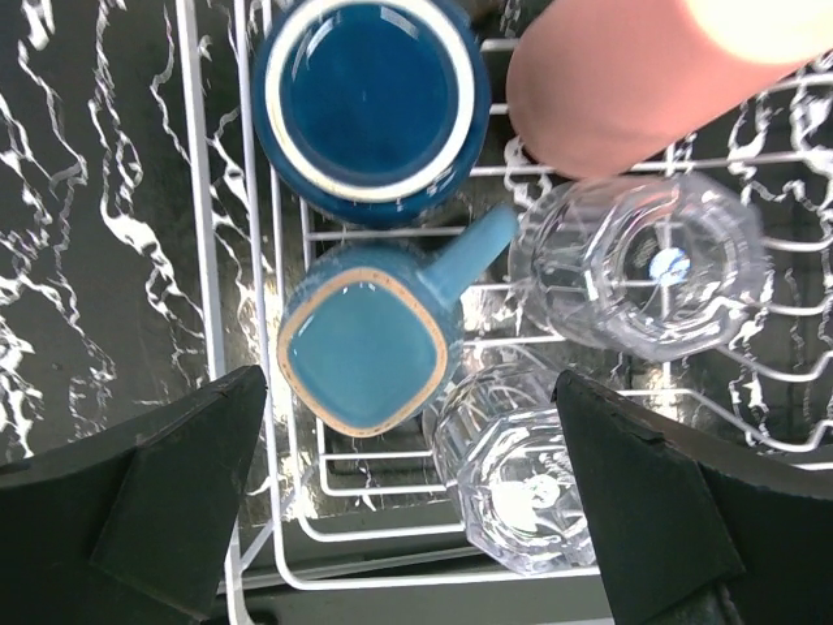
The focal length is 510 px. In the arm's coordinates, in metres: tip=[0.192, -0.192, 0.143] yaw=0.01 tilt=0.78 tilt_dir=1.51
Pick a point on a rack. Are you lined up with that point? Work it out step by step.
Rack: at (797, 85)
Where the gripper would land if lowered straight down: (408, 370)
Error right in the picture ≈ 0.225 m
Error up in the picture ≈ 0.140 m
Picture right, in the arm's axes = (cos(yaw), sin(yaw)) = (cos(0.01), sin(0.01)) = (1.000, 0.010)
Picture up, in the arm's axes = (-sin(yaw), cos(yaw)) = (-0.010, 1.000)
Move = error right × picture right + error up × picture up = 0.225 × (1.000, 0.010) + 0.140 × (-0.010, 1.000) = (0.224, 0.142) m
New position = tip + move = (0.192, -0.192) + (0.224, 0.142) = (0.416, -0.050) m
Length of the move = √(0.224² + 0.142²) = 0.265 m
Lined up (within 0.02 m)? 0.265 ≥ 0.02, so no
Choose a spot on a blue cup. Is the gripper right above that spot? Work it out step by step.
Blue cup: at (371, 98)
Where the gripper would land if lowered straight down: (408, 370)
Error right in the picture ≈ -0.012 m
Error up in the picture ≈ 0.091 m
Picture right, in the arm's axes = (cos(yaw), sin(yaw)) = (cos(0.01), sin(0.01)) = (1.000, 0.010)
Picture up, in the arm's axes = (-sin(yaw), cos(yaw)) = (-0.010, 1.000)
Move = error right × picture right + error up × picture up = -0.012 × (1.000, 0.010) + 0.091 × (-0.010, 1.000) = (-0.013, 0.091) m
New position = tip + move = (0.192, -0.192) + (-0.013, 0.091) = (0.179, -0.101) m
Length of the move = √((-0.013)² + 0.091²) = 0.092 m
Lined up (within 0.02 m)? 0.092 ≥ 0.02, so no
